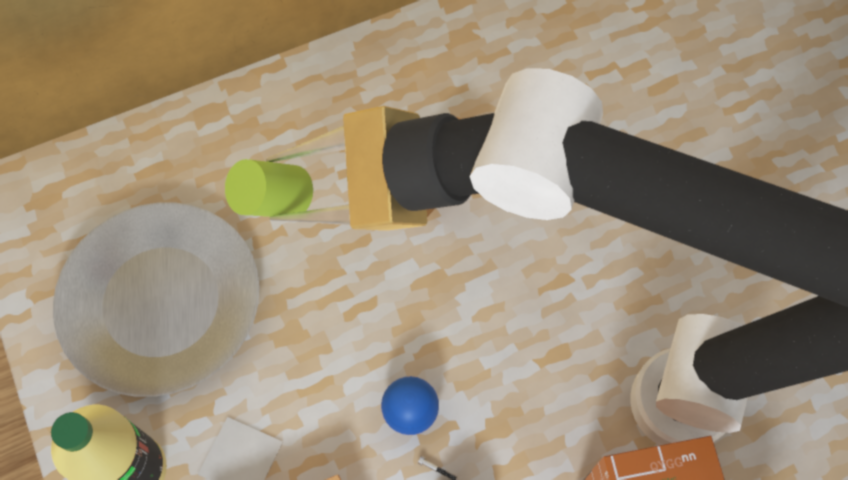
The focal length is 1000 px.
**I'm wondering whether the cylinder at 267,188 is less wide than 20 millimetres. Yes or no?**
No

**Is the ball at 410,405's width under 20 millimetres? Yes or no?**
No

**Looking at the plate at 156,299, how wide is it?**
211 millimetres

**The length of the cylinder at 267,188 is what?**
75 millimetres

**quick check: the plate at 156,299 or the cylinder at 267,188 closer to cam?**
The cylinder

